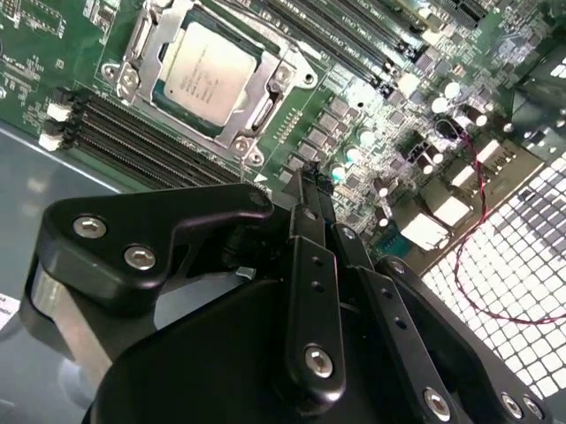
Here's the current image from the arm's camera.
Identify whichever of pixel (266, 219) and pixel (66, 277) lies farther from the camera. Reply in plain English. Pixel (266, 219) is further.
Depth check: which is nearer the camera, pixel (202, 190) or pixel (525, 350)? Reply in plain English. Pixel (202, 190) is closest.
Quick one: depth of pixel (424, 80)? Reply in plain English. That's 187 mm.
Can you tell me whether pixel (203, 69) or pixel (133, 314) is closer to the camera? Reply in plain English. The nearer one is pixel (133, 314).
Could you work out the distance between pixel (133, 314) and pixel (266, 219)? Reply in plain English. They're about 50 mm apart.
